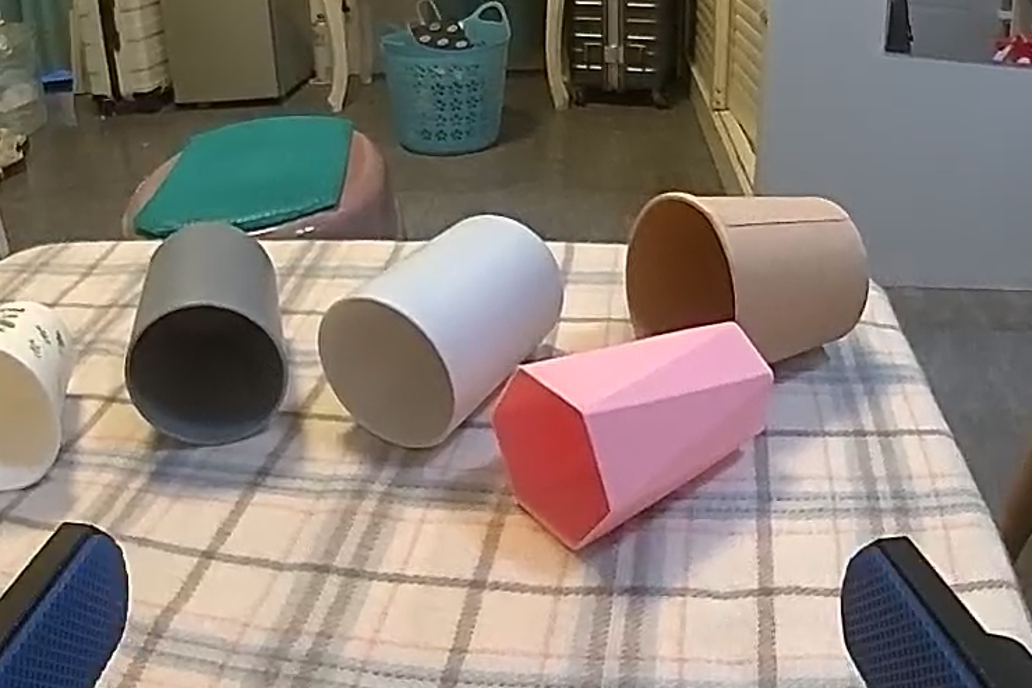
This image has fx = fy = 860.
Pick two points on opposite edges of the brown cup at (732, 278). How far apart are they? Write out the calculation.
Physical span ≈ 11.9 cm
Edges: (625, 275), (869, 284)
Apparent span = √((869 − 625)² + (284 − 275)²) = 244 px
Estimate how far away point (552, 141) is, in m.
2.326
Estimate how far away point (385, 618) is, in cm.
27.7
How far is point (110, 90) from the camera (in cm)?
283.3
